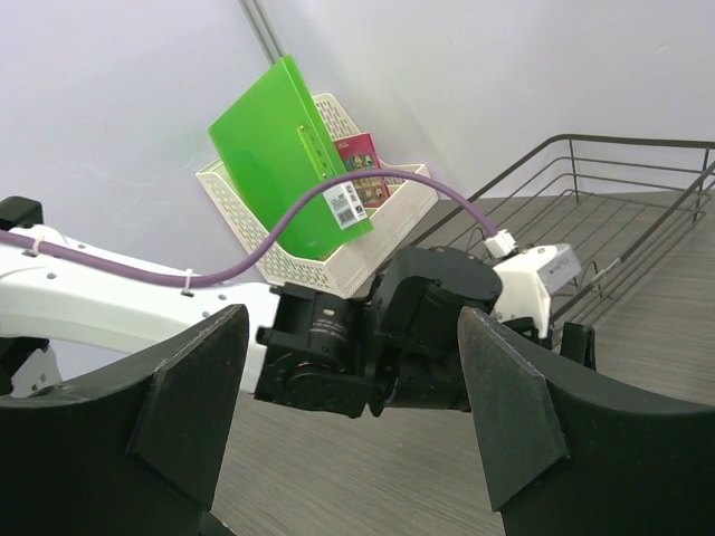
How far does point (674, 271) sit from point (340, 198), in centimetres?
Around 47.5 cm.

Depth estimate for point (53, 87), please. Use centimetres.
It's roughly 65.9 cm from the lens.

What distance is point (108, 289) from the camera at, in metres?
0.264 m from the camera.

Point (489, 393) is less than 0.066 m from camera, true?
No.

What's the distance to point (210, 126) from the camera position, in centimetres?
Estimated at 84.3 cm.

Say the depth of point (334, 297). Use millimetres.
It's 321 mm away.

